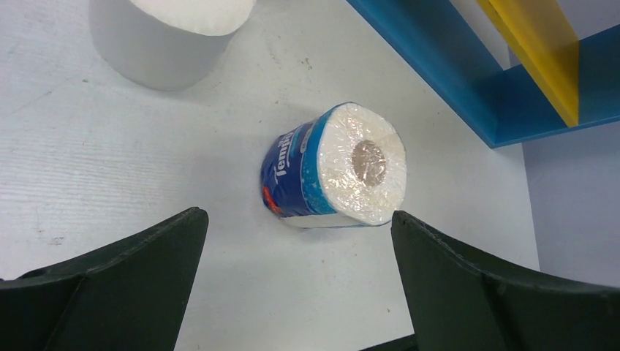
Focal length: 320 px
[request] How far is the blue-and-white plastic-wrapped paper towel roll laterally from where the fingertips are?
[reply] My estimate is 2.5 cm right.
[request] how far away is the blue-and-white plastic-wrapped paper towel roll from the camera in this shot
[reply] Its depth is about 25.4 cm.
